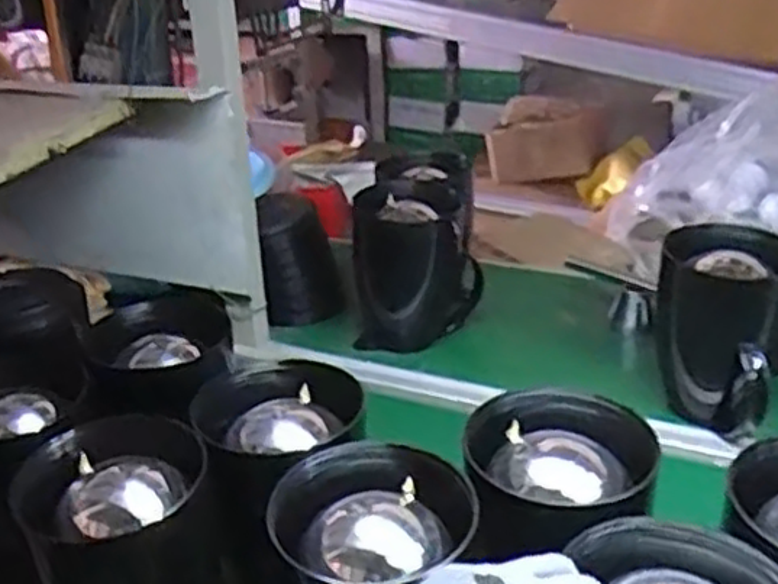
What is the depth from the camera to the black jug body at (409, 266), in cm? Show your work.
Opposite edges: (415, 182), (415, 352)
Physical size across the view ~ 21.2 cm
Size in the image = 352 - 182 = 170 px
Focal length ~ 880 px
Depth = focal length * physical size / size in the image = 880 * 21.2 / 170 = 109.7 cm
